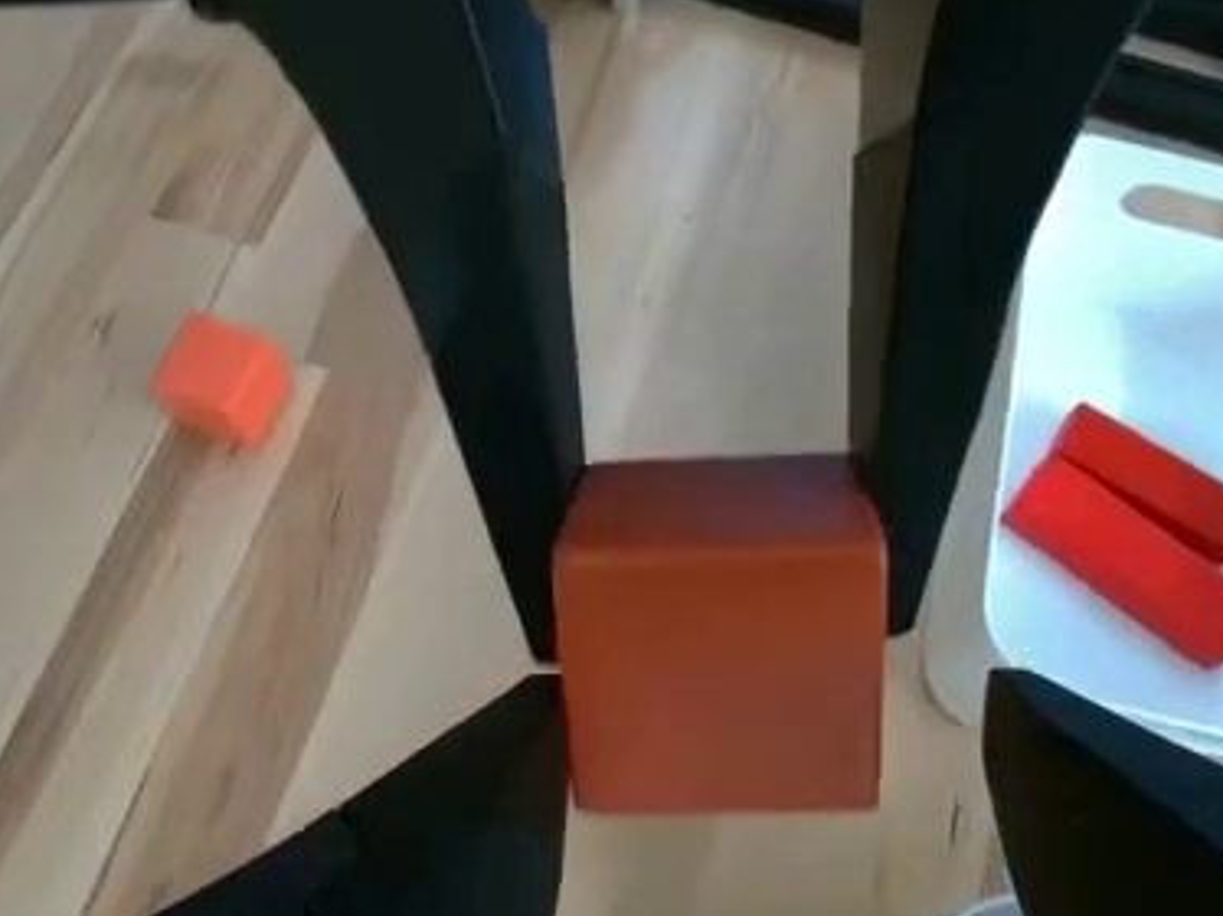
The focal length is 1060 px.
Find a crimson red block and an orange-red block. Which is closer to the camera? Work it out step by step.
Crimson red block: pixel (1146, 574), depth ≈ 38.1 cm
Orange-red block: pixel (717, 557), depth ≈ 10.1 cm
Comparison: 10.1 < 38.1
Closer to the camera: orange-red block
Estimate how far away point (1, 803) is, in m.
0.323
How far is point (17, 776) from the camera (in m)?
0.326
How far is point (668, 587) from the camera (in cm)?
10.1
